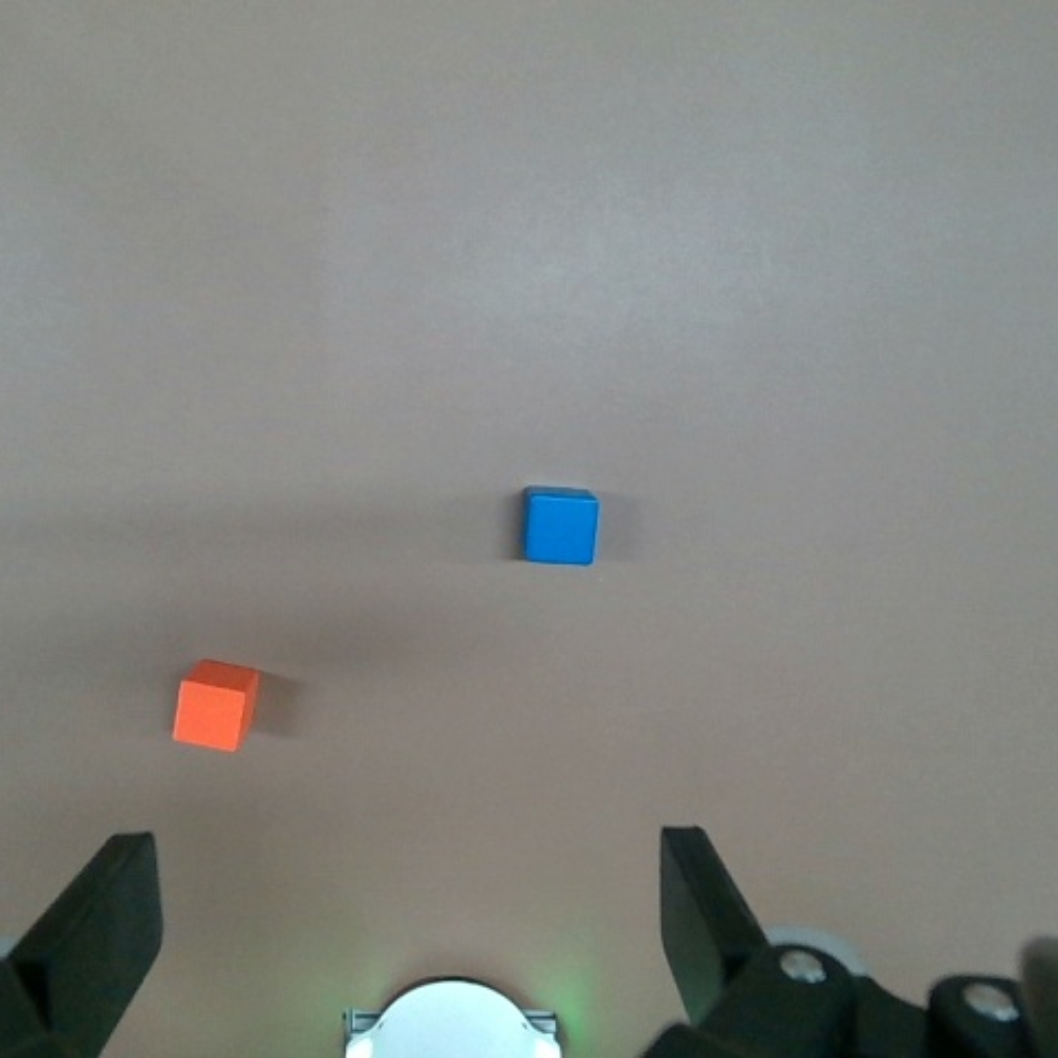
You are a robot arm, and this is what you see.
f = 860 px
When the wrist drifts left in the image from above the orange-red cube @ [219, 693], is it going toward or away from the blue block @ [560, 516]?
Options: toward | away from
Answer: away from
Would a robot be mistaken if it reported that the orange-red cube @ [219, 693] appears right of the blue block @ [560, 516] in the camera image?
Options: no | yes
Answer: yes
